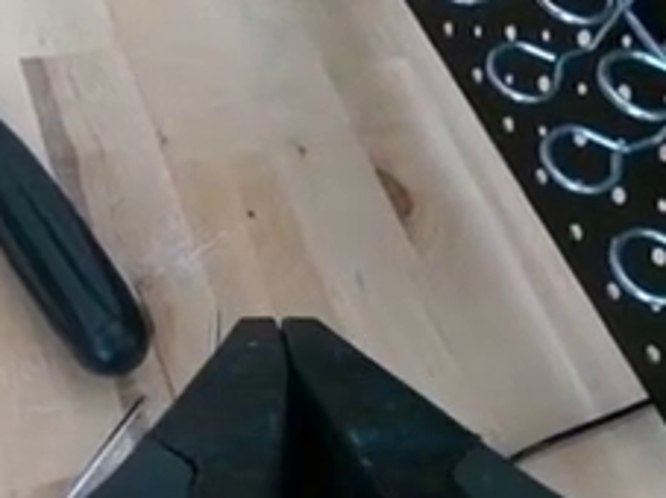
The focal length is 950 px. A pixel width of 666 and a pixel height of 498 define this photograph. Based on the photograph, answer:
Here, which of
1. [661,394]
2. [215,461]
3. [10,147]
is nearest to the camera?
[215,461]

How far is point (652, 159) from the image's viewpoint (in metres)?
0.328

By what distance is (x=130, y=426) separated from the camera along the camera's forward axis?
0.301 metres

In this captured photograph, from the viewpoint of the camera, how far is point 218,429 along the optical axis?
0.076 metres

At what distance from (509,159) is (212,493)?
0.330 metres

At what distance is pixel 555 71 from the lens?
35.3cm

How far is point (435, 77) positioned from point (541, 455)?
0.571ft

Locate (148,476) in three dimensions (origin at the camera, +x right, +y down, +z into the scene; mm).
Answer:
(-13, 16, 67)

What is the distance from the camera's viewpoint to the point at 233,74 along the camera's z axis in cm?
39.3

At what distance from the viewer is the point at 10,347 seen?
29.7 centimetres

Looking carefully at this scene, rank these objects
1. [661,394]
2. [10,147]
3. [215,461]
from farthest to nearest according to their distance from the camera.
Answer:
[661,394] > [10,147] > [215,461]

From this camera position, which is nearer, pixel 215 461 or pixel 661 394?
pixel 215 461

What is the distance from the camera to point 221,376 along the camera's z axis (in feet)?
0.285

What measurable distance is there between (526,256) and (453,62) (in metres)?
0.085

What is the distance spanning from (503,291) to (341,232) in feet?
0.226

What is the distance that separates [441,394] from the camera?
0.354 meters

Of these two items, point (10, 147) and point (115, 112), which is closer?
point (10, 147)

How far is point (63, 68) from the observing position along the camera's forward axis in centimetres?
36.1

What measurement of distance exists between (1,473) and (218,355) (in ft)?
0.696

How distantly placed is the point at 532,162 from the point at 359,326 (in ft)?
0.300

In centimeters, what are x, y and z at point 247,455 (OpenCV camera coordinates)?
(-0.7, 1.5, 7.2)

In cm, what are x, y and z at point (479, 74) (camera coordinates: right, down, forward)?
(5.6, -7.0, 38.6)
